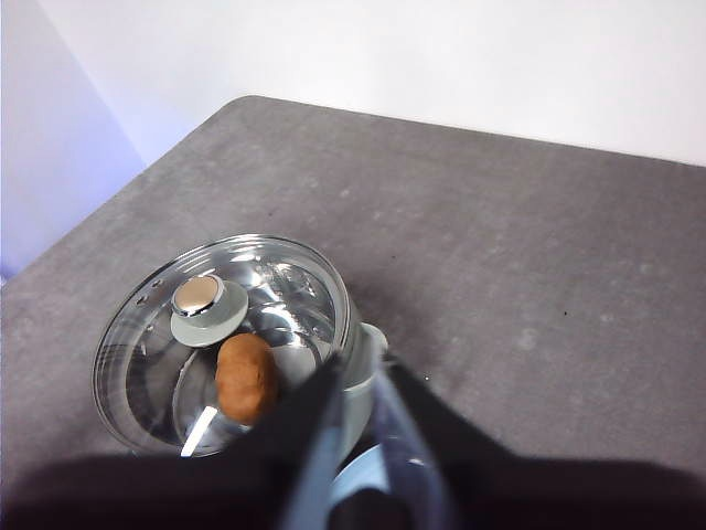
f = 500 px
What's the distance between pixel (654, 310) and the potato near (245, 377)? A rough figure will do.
Around 430 millimetres.
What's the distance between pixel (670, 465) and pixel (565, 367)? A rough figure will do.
Around 121 millimetres.
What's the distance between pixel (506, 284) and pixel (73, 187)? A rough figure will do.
Around 1334 millimetres.
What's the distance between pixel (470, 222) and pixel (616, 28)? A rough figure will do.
Around 287 millimetres.
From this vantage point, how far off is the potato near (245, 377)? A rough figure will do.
Around 464 millimetres.
